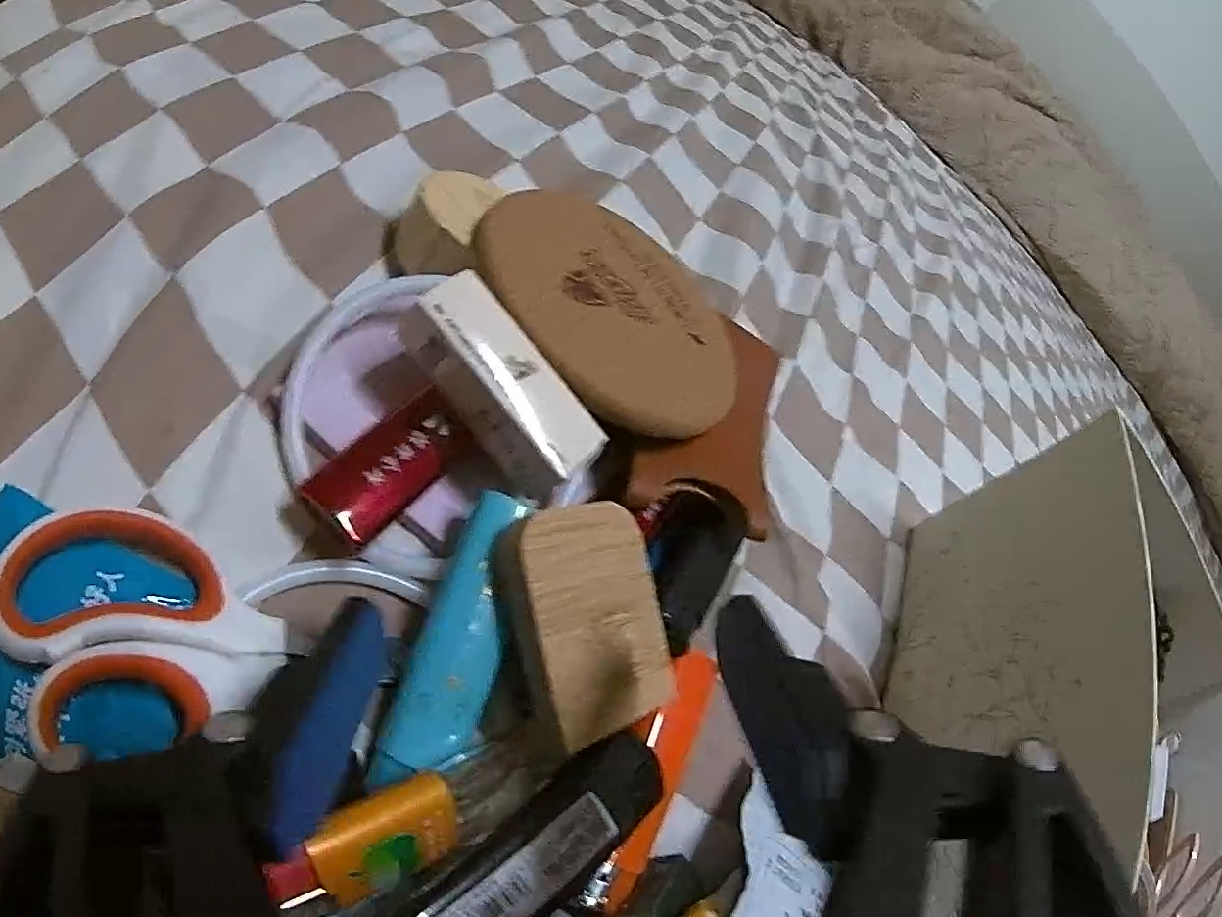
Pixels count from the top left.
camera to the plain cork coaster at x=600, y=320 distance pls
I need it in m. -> The depth is 0.166 m.
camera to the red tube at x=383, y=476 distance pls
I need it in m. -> The depth is 0.135 m.
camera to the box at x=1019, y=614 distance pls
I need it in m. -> The depth is 0.149 m.
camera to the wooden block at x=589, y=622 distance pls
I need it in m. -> The depth is 0.127 m.
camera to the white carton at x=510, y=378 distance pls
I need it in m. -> The depth is 0.139 m.
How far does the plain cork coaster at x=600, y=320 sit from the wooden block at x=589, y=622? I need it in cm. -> 8.3 cm or so.
